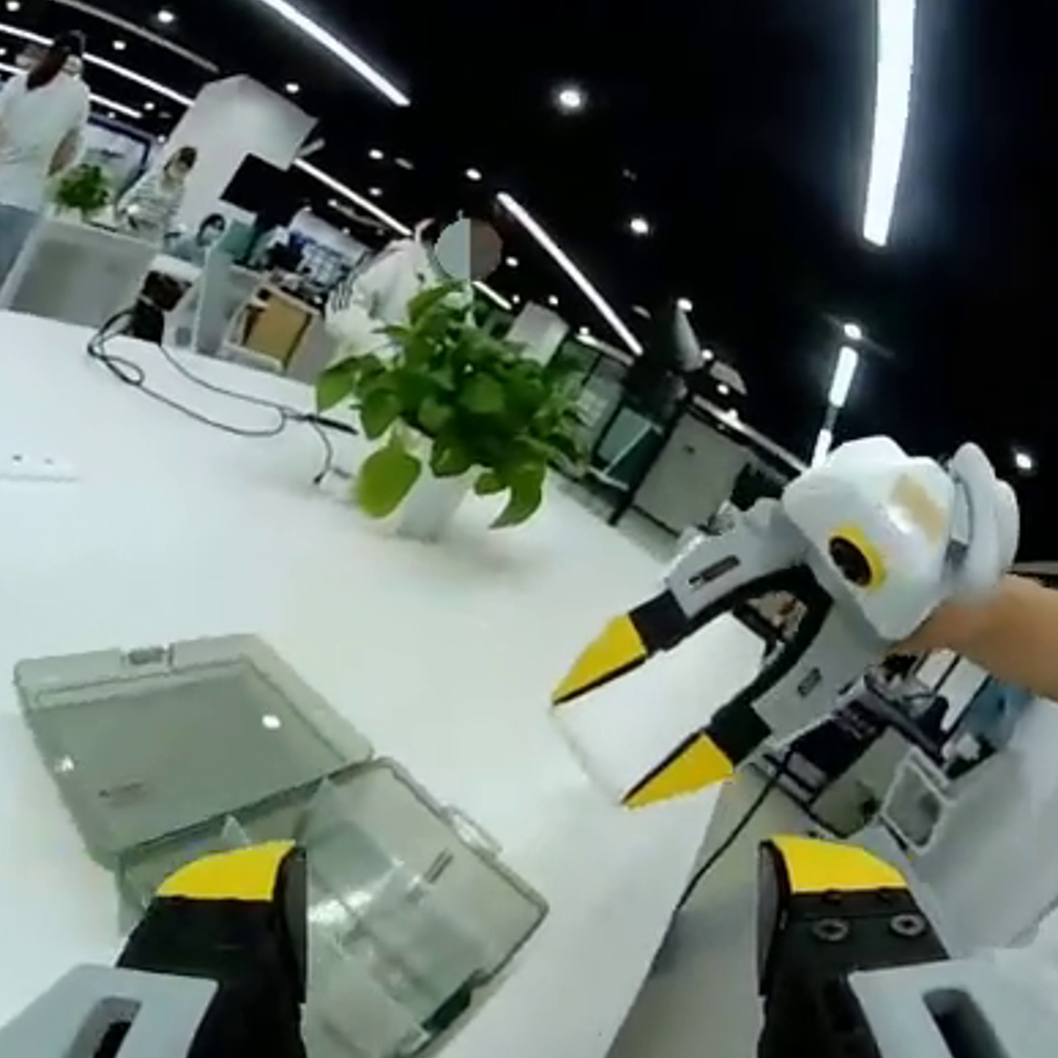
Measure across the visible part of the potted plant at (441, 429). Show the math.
True span: about 26.4 cm
Opposite edges: (363, 508), (518, 353)
Span in pixels = sqrt((518 - 363)^2 + (508 - 353)^2) = 219 px
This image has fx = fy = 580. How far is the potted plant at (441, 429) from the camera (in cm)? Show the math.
Depth = focal length * true span / span in pixels = 580 * 26.4 / 219 = 69.9 cm
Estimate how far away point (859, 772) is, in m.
2.55
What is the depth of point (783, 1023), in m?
0.07
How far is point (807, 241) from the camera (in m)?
3.02
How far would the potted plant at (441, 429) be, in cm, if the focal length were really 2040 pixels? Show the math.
Depth = focal length * true span / span in pixels = 2040 * 26.4 / 219 = 245.9 cm
